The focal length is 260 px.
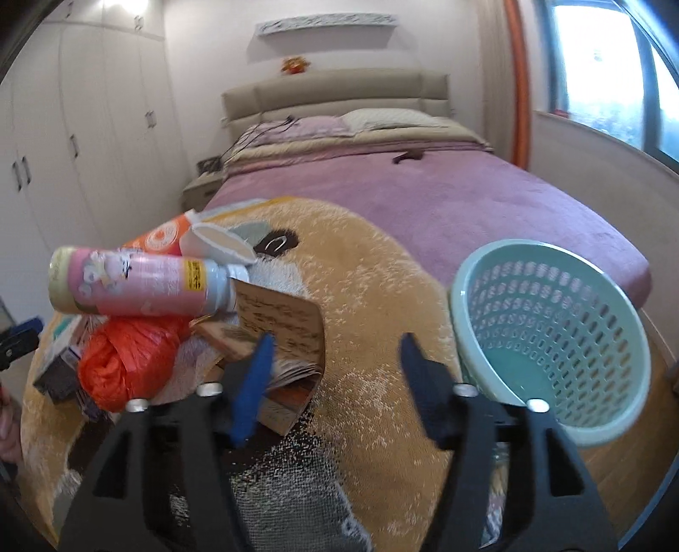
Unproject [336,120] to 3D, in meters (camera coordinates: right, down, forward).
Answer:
(-0.016, -1.007, 1.481)

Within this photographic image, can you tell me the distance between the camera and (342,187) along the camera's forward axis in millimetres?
970

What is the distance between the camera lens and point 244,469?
4.49 inches

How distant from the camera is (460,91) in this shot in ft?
5.833

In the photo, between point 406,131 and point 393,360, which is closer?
point 393,360

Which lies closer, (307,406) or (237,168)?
(307,406)

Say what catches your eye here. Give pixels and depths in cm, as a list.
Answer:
- brown booklet (280, 327): 14.7 cm
- mint green basket (552, 340): 29.4 cm
- orange plastic bag (127, 357): 12.8 cm
- pink bottle (136, 285): 14.3 cm
- purple bed (425, 191): 87.2 cm

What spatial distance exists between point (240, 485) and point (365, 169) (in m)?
1.223

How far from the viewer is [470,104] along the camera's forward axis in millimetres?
1847

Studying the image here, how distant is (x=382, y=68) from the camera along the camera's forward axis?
162.2cm

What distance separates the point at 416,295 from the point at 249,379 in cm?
15.5

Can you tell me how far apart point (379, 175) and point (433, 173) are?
0.242 m

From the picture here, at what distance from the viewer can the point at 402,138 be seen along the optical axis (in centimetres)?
140.2

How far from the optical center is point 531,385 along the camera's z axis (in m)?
0.303

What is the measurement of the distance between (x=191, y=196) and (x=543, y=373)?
227.3 cm

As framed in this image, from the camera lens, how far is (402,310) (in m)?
0.192

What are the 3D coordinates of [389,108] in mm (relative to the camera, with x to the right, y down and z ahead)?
(364, -1209, 1585)

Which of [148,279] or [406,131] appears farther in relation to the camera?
[406,131]
